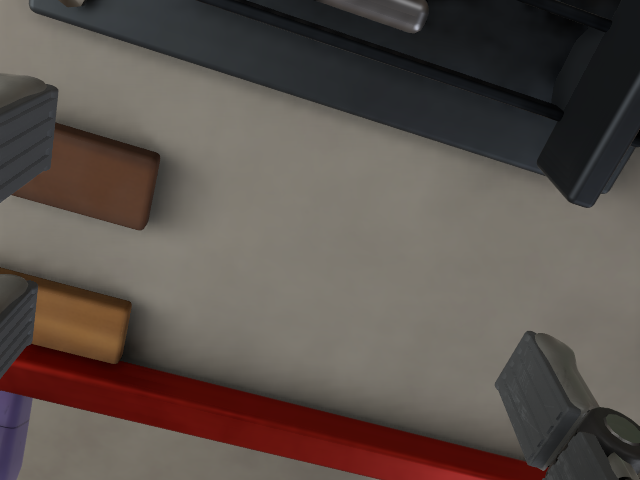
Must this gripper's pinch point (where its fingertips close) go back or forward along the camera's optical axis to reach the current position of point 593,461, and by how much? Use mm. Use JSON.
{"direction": "back", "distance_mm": 35}

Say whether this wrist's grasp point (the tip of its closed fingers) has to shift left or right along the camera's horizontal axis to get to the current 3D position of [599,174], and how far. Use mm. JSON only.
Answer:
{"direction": "right", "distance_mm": 118}

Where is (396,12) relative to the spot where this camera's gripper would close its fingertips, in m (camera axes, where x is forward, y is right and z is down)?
(0.074, 0.038, -0.105)

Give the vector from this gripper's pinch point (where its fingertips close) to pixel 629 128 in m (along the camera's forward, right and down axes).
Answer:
(0.063, 0.125, -0.057)

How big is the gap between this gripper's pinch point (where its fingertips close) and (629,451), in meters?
0.086

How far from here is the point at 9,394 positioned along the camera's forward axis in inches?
28.17

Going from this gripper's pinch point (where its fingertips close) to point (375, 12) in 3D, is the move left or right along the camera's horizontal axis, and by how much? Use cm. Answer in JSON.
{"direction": "right", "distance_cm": 3.0}

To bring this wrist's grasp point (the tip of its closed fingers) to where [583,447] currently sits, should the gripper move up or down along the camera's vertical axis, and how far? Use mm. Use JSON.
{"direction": "down", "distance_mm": 30}

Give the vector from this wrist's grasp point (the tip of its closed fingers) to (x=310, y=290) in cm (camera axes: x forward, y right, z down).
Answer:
(19.3, 0.2, 1.6)

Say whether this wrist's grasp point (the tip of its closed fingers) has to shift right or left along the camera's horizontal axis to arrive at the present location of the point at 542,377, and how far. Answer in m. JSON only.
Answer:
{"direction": "right", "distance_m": 0.063}

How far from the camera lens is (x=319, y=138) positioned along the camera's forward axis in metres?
0.301

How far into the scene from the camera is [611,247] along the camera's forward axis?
328mm

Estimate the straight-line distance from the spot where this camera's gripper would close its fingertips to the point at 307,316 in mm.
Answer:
204

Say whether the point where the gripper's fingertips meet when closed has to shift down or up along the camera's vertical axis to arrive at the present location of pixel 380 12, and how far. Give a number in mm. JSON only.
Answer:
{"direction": "up", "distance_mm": 105}

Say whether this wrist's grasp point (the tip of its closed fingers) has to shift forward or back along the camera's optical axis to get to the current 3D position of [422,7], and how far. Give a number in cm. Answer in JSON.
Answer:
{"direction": "forward", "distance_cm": 7.4}

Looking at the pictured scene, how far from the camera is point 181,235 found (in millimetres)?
330

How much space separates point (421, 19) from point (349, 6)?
0.029 meters

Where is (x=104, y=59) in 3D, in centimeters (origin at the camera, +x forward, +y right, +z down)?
(28.3, -10.6, -8.9)
